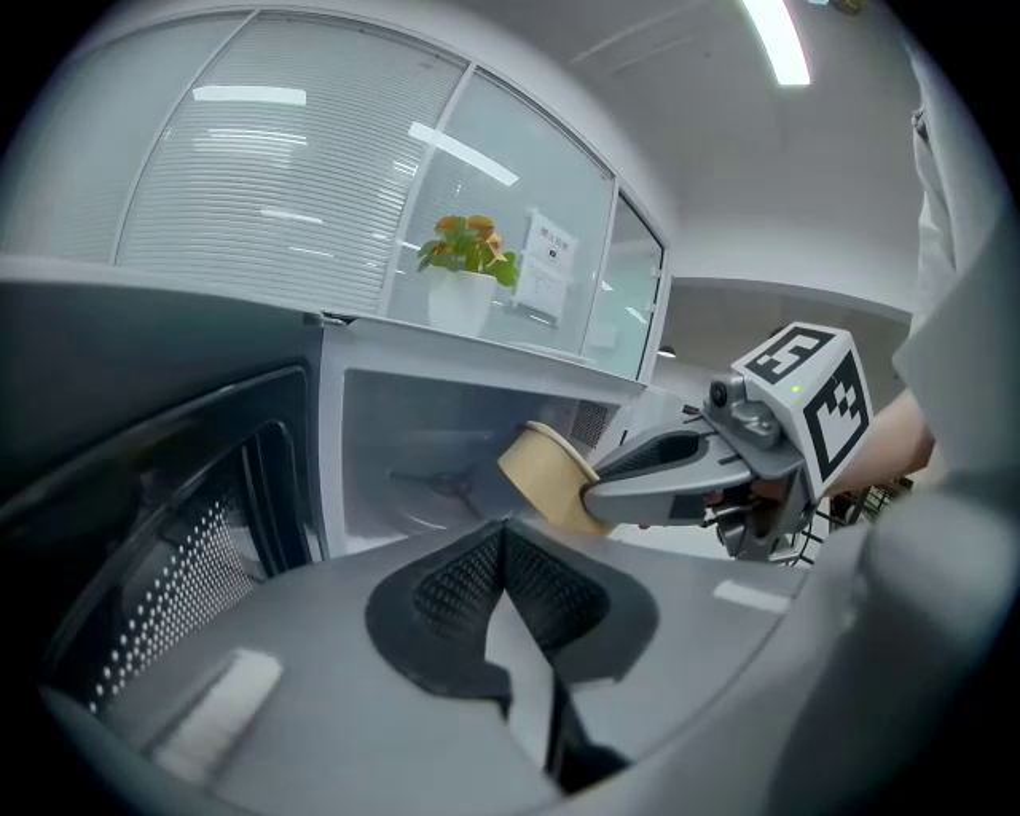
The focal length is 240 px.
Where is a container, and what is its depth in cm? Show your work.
Position in the image: (545, 474)
Opposite edges: (535, 510), (585, 460)
Apparent span = sqrt((585 - 535)^2 + (510 - 460)^2) = 71 px
Physical span: about 4.9 cm
Distance from the camera = focal length * physical span / apparent span = 240 * 4.9 / 71 = 16.6 cm
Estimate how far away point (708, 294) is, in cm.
182.4
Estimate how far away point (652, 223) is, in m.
1.463
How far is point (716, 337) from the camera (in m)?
2.169
